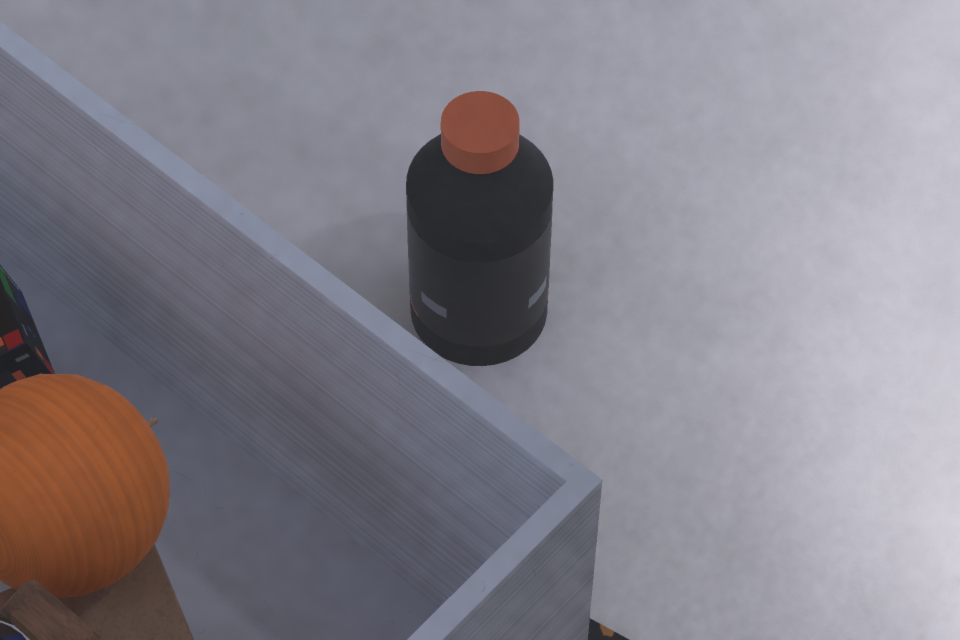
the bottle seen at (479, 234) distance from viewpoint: 94.1 cm
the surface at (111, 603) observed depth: 86.1 cm
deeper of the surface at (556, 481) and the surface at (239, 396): The surface at (239, 396)
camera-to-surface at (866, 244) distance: 105.1 cm
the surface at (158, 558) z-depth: 87.1 cm
